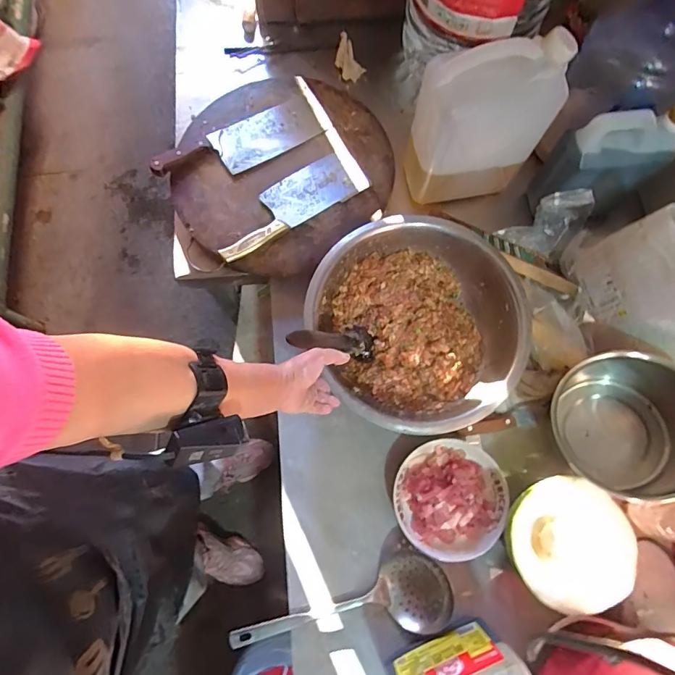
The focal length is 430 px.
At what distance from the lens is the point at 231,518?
44.64 inches

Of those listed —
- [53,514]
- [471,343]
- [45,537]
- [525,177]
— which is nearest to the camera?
[45,537]

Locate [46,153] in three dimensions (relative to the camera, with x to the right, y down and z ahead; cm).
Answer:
(-98.3, -62.1, 145.5)

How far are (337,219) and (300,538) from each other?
1.769 feet

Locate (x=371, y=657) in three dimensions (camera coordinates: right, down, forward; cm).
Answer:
(5.0, 46.2, 62.2)

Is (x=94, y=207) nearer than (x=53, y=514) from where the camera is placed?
No

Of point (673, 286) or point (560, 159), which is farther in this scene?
point (560, 159)

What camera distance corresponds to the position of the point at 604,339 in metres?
0.682

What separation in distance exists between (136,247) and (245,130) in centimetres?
74.4

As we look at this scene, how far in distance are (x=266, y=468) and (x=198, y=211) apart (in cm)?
69.7

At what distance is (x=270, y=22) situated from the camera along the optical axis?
953 mm

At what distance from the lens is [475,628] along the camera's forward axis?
0.605 m

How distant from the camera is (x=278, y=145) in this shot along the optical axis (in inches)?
31.03

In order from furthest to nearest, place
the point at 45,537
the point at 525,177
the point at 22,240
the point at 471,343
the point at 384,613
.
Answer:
the point at 22,240, the point at 525,177, the point at 471,343, the point at 384,613, the point at 45,537

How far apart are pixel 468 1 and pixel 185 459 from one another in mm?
798

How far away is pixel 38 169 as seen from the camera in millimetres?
1421

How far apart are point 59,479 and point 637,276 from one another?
782 mm

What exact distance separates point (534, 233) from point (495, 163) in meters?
0.156

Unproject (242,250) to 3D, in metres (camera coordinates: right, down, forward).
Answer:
(-0.156, -0.144, 0.712)

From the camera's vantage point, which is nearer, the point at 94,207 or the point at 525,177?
the point at 525,177

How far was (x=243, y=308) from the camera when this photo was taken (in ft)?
3.430

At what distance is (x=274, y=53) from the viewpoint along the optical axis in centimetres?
93.3

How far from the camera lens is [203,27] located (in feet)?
3.079
